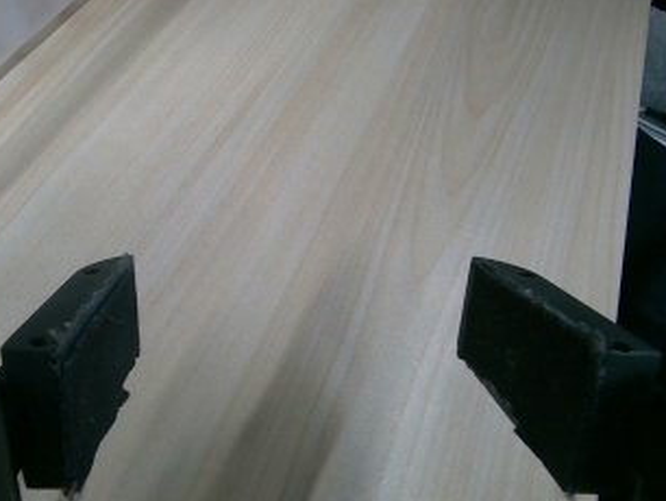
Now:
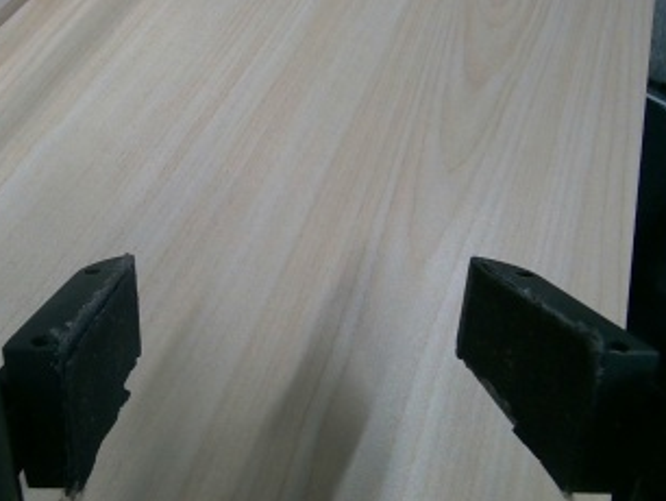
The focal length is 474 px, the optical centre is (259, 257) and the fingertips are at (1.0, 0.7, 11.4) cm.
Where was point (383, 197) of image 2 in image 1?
[386, 216]
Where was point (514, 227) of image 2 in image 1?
[510, 248]
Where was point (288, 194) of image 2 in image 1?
[297, 211]
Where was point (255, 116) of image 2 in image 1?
[269, 137]
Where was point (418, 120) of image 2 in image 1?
[421, 146]
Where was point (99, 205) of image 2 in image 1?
[122, 216]
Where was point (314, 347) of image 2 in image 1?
[319, 353]
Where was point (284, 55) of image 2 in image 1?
[296, 81]
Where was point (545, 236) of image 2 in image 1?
[539, 257]
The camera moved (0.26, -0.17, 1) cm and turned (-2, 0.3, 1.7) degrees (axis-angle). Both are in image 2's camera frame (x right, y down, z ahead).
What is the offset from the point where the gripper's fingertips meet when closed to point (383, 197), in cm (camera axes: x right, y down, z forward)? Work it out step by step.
Same point in image 1: (386, 216)
Lens distortion: small
With the camera's turn undone = (386, 216) rotated by (2, -0.3, -1.7) degrees = (382, 196)
Disparity in x = 382 - 383 = -1 px, too small to triangulate
Estimated depth ≈ 15.4 cm
Right of the camera = (x - centre x) · depth / focal length = (383 - 259) · 15.4 / 474 = 4.0 cm
Down from the camera = (y - centre y) · depth / focal length = (197 - 257) · 15.4 / 474 = -1.9 cm
From the fingertips = (right, down, depth) - fingertips = (4.0, -1.9, 15.4) - (1.0, 0.7, 11.4) = (3.0, -2.6, 4.0) cm
Between the fingers? no
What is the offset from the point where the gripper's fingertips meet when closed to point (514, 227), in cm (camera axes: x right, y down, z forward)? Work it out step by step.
Same point in image 1: (510, 248)
Lens distortion: small
With the camera's turn undone = (510, 248) rotated by (2, -0.3, -1.7) degrees = (507, 224)
Disparity in x = 507 - 514 = -7 px, too small to triangulate
Estimated depth ≈ 15.8 cm
Right of the camera = (x - centre x) · depth / focal length = (514 - 259) · 15.8 / 474 = 8.5 cm
Down from the camera = (y - centre y) · depth / focal length = (227 - 257) · 15.8 / 474 = -1.0 cm
From the fingertips = (right, down, depth) - fingertips = (8.5, -1.0, 15.8) - (1.0, 0.7, 11.4) = (7.5, -1.7, 4.4) cm
Between the fingers? no
